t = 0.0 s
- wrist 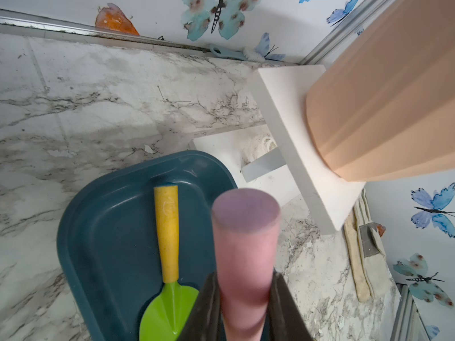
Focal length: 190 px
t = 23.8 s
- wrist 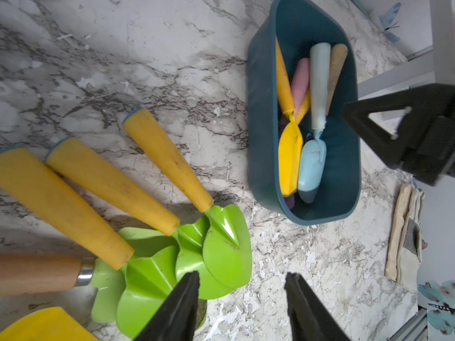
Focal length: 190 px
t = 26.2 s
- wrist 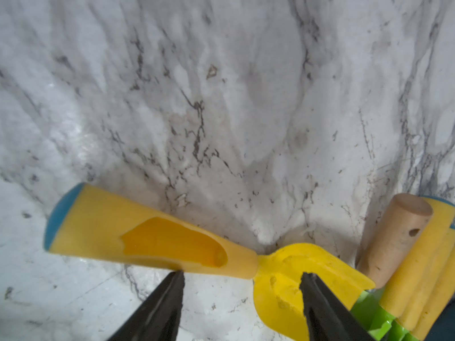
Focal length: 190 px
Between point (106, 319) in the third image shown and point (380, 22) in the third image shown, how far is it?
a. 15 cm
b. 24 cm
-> b. 24 cm
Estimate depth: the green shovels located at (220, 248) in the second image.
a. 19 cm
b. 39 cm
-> a. 19 cm
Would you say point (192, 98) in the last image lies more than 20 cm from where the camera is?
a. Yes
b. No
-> b. No
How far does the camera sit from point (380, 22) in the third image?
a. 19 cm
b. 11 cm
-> b. 11 cm
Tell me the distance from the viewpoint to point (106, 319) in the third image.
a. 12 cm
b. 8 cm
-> a. 12 cm
